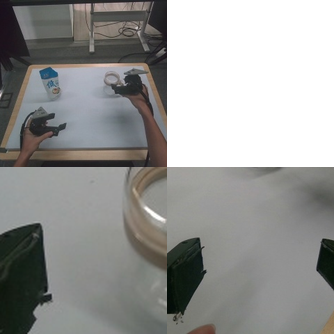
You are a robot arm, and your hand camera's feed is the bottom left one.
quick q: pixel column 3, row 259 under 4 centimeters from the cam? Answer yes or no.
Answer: No
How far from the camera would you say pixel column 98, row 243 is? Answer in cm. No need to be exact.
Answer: 28 centimeters
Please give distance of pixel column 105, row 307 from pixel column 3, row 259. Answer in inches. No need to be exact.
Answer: 7 inches
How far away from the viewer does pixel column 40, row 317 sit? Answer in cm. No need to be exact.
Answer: 25 centimeters
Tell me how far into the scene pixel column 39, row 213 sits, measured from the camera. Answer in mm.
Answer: 307 millimeters
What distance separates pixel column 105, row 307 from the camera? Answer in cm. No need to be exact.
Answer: 24 centimeters
